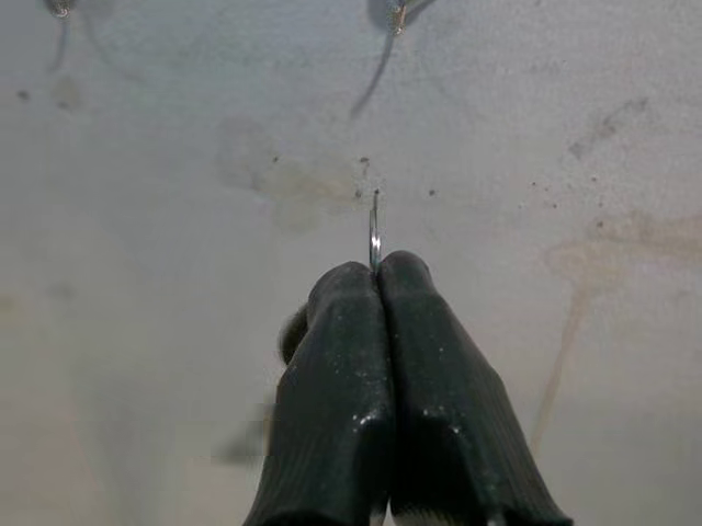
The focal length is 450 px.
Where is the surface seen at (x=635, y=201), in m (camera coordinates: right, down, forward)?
(0.181, -0.036, 0.282)

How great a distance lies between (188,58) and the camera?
30.8 centimetres

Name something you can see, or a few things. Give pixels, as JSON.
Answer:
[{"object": "key ring", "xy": [373, 230]}]

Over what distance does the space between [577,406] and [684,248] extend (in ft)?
0.48

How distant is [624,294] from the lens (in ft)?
1.01

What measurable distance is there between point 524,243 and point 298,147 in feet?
0.57

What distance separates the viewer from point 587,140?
0.897 ft

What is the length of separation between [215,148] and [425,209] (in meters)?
0.16

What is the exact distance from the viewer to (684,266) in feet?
0.96

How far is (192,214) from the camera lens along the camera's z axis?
362 mm

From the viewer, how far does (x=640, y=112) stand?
0.26 meters

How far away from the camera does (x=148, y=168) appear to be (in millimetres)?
353

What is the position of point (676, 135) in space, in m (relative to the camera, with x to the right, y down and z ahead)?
(0.191, -0.072, 0.261)

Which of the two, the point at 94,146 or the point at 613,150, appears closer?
the point at 613,150

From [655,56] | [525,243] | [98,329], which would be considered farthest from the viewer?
[98,329]

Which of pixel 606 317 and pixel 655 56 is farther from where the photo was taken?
pixel 606 317

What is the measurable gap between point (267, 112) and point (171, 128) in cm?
7.9

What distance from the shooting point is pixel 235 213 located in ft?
1.16
